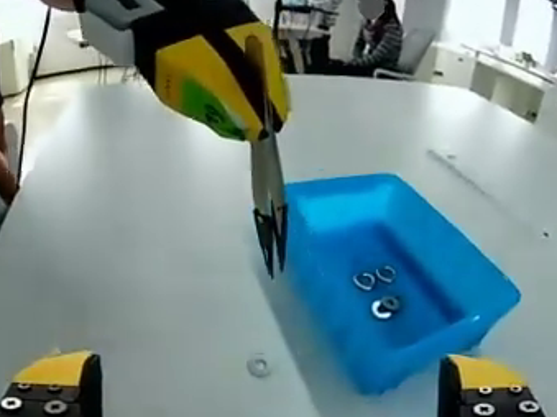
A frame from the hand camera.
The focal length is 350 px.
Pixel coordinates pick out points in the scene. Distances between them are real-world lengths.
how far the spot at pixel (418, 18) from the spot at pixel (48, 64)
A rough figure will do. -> Best guess: 4.59 m.
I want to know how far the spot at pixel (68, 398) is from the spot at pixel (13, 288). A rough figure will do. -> Straight line: 0.17 m.
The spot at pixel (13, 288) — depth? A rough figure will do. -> That's 0.21 m.
